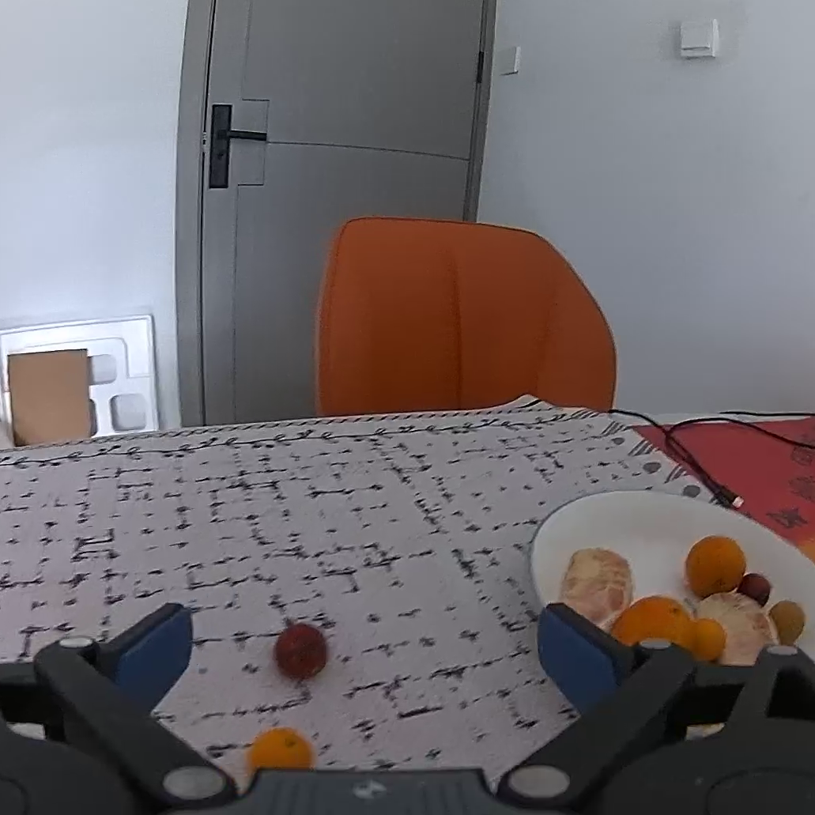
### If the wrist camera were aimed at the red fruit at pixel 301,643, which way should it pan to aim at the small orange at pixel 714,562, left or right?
right

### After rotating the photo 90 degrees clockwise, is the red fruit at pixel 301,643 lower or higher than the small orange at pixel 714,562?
higher

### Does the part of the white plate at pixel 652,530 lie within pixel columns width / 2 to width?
yes

